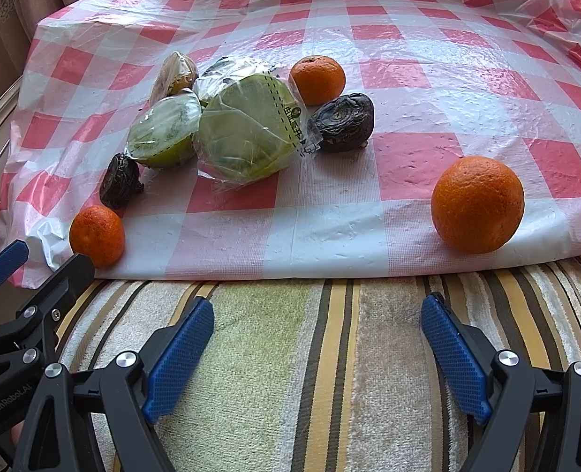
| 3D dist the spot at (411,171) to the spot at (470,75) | 145 mm. |
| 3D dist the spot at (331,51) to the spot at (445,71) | 112 mm. |
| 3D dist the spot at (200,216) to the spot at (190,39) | 381 mm. |
